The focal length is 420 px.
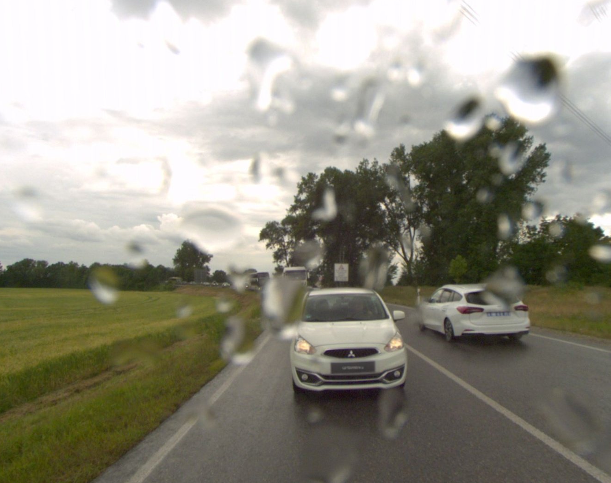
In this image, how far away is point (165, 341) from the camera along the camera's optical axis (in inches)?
664

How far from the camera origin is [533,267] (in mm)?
58674

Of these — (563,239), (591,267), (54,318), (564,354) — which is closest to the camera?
(564,354)

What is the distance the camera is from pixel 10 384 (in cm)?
854

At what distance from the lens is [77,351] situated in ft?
42.6

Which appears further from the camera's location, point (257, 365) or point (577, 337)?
point (577, 337)

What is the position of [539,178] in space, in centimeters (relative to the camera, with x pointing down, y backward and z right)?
(-1062, -7338, 4107)

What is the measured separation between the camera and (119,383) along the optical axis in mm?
9544

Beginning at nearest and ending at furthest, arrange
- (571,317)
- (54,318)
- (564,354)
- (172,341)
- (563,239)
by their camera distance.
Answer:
1. (564,354)
2. (571,317)
3. (172,341)
4. (54,318)
5. (563,239)

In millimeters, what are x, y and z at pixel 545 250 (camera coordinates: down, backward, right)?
(1397, -58763, 34395)

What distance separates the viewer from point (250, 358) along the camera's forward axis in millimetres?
9897

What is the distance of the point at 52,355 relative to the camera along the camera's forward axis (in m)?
12.7

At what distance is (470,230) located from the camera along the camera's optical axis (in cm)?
6846

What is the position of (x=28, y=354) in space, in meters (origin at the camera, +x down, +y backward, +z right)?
(3.58, -13.30, -8.67)

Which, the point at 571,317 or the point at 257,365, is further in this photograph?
the point at 571,317

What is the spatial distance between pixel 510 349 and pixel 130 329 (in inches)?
710

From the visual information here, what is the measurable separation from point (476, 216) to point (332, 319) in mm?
67372

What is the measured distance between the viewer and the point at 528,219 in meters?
72.7

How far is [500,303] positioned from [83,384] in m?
10.2

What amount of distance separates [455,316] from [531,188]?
73.3m

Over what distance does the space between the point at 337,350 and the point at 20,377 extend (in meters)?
7.49

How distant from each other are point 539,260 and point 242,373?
60.6 meters

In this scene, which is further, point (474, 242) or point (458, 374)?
point (474, 242)
